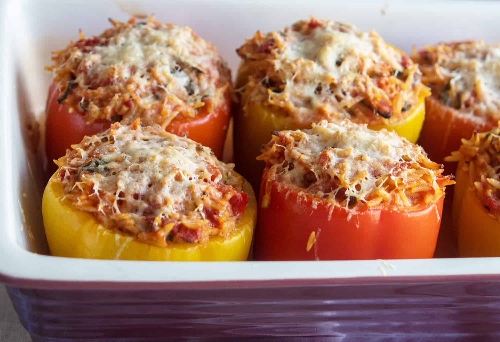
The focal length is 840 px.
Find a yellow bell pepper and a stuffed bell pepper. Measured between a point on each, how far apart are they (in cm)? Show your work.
Yellow bell pepper: at (120, 245), depth ≈ 32.7 cm
Stuffed bell pepper: at (147, 200), depth ≈ 33.4 cm
Difference across the image ≈ 2.0 cm
Depth difference = 33.4 - 32.7 = 0.7 cm
Straight-line distance = sqrt(difference across the image^2 + depth difference^2) = sqrt(2.0^2 + 0.7^2) = 2.1 cm
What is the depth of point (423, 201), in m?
0.35
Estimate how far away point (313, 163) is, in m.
0.35
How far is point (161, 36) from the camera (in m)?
0.42
